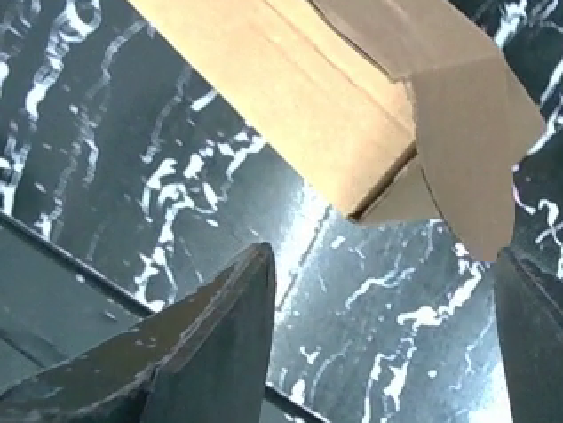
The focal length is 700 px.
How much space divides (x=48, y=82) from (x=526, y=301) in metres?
0.413

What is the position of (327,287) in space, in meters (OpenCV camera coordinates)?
(0.026, 0.041, 0.388)

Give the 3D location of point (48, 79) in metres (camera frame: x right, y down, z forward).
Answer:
(-0.146, -0.085, 0.464)

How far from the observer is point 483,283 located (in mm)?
353

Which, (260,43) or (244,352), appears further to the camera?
(260,43)

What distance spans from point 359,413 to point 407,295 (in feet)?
0.227

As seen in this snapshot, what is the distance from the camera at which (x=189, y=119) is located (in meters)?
0.423

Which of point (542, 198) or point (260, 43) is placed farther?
point (542, 198)

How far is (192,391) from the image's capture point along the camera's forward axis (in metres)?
0.090

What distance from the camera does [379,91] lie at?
184 mm

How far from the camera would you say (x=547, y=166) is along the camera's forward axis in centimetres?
33.9

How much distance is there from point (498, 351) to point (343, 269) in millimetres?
93

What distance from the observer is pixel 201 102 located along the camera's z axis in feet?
1.379

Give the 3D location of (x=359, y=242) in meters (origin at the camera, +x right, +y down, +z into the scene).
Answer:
(0.043, 0.017, 0.380)

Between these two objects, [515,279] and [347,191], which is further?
[347,191]

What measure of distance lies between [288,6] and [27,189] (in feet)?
1.056

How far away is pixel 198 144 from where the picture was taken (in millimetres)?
421

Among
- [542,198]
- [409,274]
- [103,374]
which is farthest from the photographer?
[409,274]

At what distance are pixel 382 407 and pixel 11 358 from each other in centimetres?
23.9

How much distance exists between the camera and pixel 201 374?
0.307ft

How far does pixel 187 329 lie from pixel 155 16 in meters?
0.144

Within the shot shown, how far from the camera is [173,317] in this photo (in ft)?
0.347

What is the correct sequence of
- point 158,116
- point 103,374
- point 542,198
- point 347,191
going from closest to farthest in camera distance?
point 103,374, point 347,191, point 542,198, point 158,116
